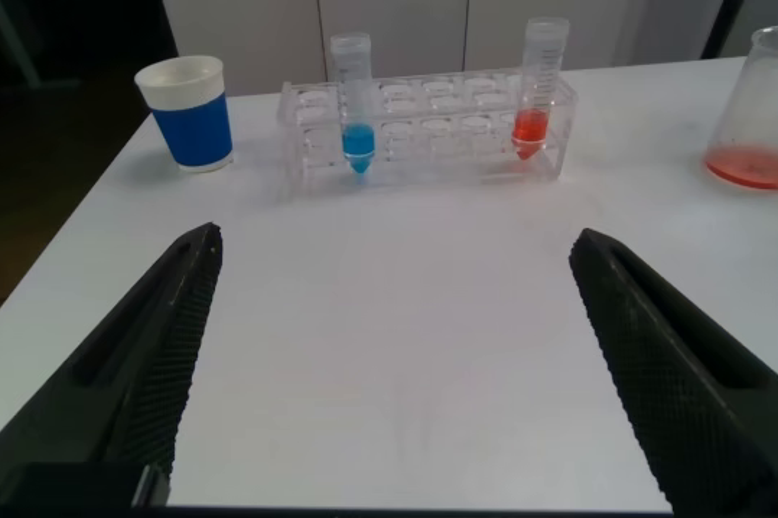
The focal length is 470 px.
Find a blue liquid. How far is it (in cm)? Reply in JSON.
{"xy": [355, 132], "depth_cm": 39.2}
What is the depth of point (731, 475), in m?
0.066
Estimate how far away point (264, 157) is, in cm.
47.3
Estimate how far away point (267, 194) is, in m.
0.423
